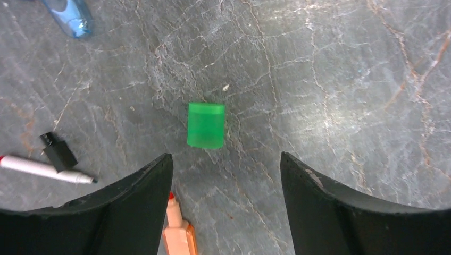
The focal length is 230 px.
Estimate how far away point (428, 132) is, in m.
0.16
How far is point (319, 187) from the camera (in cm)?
8.8
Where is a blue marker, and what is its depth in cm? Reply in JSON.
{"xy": [69, 10], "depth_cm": 15.1}
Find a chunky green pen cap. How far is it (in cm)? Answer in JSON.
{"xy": [206, 113], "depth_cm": 15.8}
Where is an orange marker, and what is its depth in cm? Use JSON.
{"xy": [179, 238], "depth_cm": 19.3}
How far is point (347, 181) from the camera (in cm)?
17.8
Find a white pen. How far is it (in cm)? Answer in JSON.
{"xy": [22, 164], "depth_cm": 19.3}
